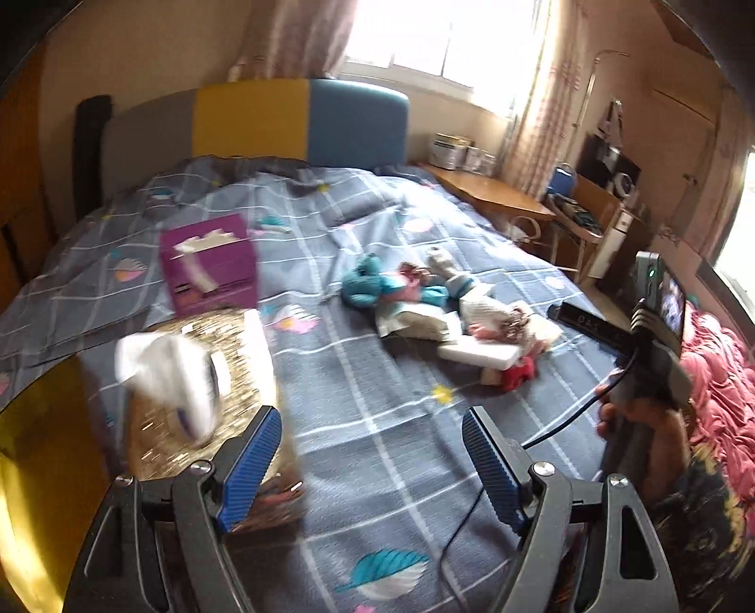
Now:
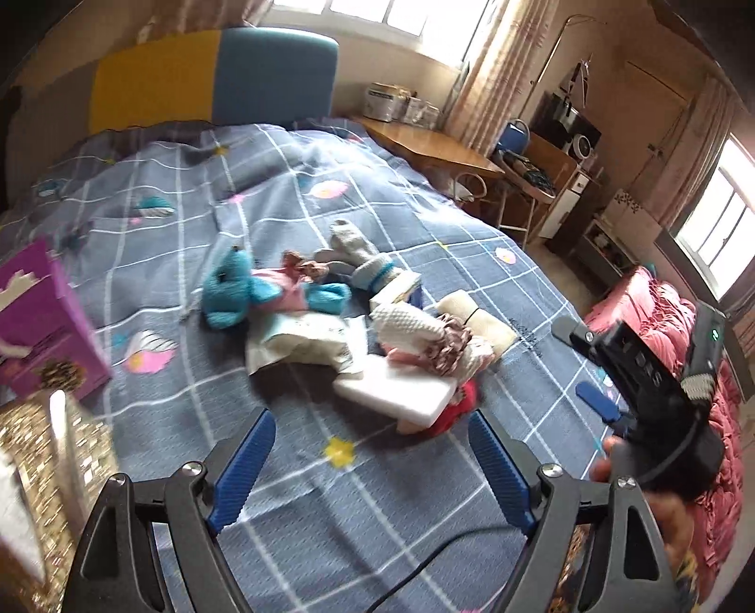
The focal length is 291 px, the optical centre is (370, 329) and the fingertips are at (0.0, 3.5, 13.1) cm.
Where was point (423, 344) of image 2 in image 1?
[498, 323]
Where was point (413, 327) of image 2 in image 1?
[492, 311]
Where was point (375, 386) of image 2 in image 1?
[466, 348]
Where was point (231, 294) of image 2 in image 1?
[370, 283]
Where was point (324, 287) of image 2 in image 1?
[430, 288]
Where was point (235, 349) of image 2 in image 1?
[367, 323]
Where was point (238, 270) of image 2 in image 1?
[374, 269]
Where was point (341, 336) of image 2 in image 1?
[443, 318]
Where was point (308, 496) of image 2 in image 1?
[422, 418]
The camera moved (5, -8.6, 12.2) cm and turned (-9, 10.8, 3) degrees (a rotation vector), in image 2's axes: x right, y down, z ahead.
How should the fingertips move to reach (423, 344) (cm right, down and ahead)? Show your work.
In image 1: (498, 323)
Lens distortion: small
With the camera's turn undone = (498, 323) rotated by (9, -10.8, -3) degrees = (437, 273)
Parallax in y = 273 - 344 = -71 px
Pixels from centre = 273 - 329 = -56 px
Depth = (focal length * move down - pixels from centre * move ahead) / parallax = (291 * (-8.6) - (-56) * 12.2) / (-71) = (-2502.6 - (-683.2)) / (-71) = -1819.4 / (-71) = 25.6 cm
Right of the camera = (x - centre x) * depth / focal length = (423 - 370) * 25.6 / 291 = 4.7 cm
Down from the camera = (y - centre y) * depth / focal length = (344 - 329) * 25.6 / 291 = 1.3 cm
Offset = (right, down, depth) - fingertips = (4.7, 1.3, 25.6) - (0.0, 3.5, 13.1) = (4.7, -2.2, 12.5) cm
If I closed now, would that point be between the fingertips? no
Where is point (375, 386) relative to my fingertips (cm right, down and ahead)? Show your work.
In image 1: (466, 348)
Lens distortion: small
With the camera's turn undone = (466, 348) rotated by (9, -10.8, -3) degrees = (408, 299)
Parallax in y = 299 - 386 = -87 px
Pixels from centre = 299 - 329 = -30 px
Depth = (focal length * move down - pixels from centre * move ahead) / parallax = (291 * (-8.6) - (-30) * 12.2) / (-87) = (-2502.6 - (-366)) / (-87) = -2136.6 / (-87) = 24.6 cm
Right of the camera = (x - centre x) * depth / focal length = (375 - 370) * 24.6 / 291 = 0.4 cm
Down from the camera = (y - centre y) * depth / focal length = (386 - 329) * 24.6 / 291 = 4.8 cm
Offset = (right, down, depth) - fingertips = (0.4, 4.8, 24.6) - (0.0, 3.5, 13.1) = (0.4, 1.3, 11.5) cm
If I closed now, would that point be between the fingertips? no
